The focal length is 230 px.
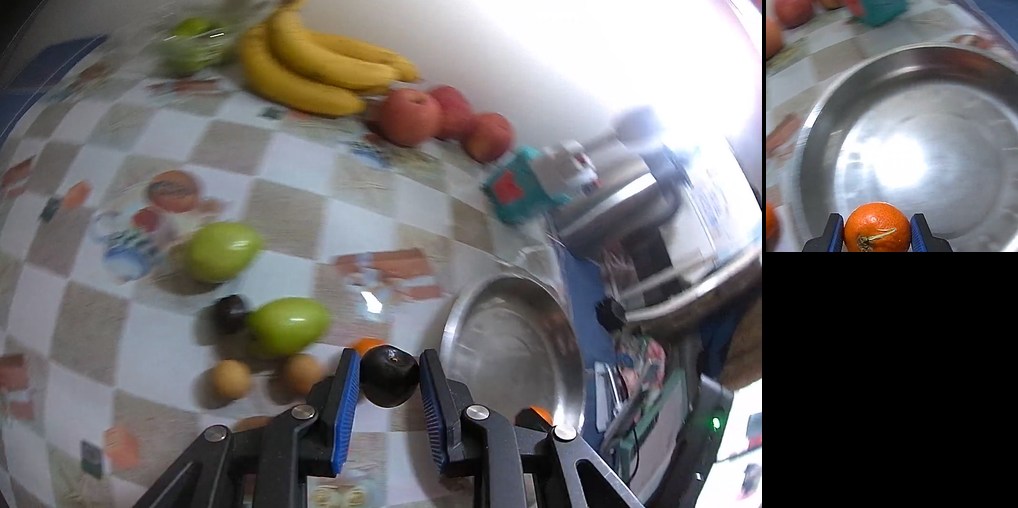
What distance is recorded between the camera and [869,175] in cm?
19.3

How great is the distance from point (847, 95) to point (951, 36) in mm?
151

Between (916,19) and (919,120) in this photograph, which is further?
(916,19)

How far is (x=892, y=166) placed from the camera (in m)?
0.194

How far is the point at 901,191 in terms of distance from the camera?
181mm

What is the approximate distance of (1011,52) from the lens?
237mm

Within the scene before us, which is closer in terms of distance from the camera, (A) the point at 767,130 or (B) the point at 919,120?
(B) the point at 919,120

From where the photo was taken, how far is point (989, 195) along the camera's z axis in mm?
168

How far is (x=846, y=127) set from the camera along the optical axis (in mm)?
213

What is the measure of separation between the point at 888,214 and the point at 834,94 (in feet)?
0.441

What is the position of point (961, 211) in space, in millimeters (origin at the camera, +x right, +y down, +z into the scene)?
(57, 66, 166)

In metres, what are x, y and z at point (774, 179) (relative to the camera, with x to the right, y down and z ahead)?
(-0.119, 0.051, 0.206)

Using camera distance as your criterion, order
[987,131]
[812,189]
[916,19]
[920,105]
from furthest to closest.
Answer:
[916,19] → [920,105] → [987,131] → [812,189]

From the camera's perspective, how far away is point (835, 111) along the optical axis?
20.7 centimetres

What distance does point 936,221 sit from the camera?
0.165 meters

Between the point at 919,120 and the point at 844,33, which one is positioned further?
the point at 844,33

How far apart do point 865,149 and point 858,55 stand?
127 millimetres

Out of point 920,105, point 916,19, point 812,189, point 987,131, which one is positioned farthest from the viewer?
point 916,19

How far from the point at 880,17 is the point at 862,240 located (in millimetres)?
276

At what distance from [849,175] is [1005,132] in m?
0.147

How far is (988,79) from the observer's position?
203mm

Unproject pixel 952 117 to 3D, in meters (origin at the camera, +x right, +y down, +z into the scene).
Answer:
(0.057, -0.009, 0.208)

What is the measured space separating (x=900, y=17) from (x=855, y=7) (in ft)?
0.212
